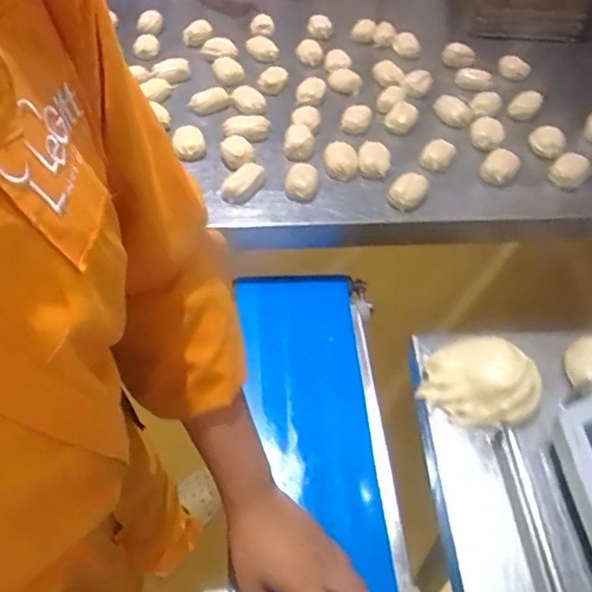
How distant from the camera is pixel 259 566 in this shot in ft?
1.553

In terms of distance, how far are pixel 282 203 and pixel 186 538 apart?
710 millimetres

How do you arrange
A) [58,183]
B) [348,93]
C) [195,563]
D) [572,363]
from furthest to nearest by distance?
[195,563]
[348,93]
[572,363]
[58,183]

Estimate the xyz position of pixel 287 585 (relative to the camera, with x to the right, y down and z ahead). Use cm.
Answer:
(-0.7, 24.7, 46.6)

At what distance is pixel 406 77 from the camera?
1000mm

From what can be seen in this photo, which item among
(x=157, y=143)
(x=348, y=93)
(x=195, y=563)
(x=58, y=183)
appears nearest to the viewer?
(x=58, y=183)

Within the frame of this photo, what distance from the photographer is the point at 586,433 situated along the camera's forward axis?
1.260 feet

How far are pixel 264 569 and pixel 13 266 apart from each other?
1.221 ft

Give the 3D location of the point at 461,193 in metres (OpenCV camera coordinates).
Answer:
(0.242, -0.149, 0.819)

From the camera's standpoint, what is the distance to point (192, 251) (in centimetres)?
39.8

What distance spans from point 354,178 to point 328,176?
0.038 m

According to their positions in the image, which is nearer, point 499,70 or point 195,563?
point 499,70

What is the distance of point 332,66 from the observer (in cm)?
100.6

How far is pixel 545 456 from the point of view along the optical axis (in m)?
0.420

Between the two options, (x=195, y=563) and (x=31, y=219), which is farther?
(x=195, y=563)

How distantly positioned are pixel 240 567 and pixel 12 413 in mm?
342

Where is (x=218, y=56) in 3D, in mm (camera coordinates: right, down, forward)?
(-138, -426, 1007)

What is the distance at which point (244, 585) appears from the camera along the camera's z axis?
18.87 inches

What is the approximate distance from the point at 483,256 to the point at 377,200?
0.161 meters

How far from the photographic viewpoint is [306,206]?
0.757 metres

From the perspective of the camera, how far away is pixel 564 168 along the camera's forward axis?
787mm

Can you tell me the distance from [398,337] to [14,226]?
763 mm

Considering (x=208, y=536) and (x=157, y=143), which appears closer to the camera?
(x=157, y=143)
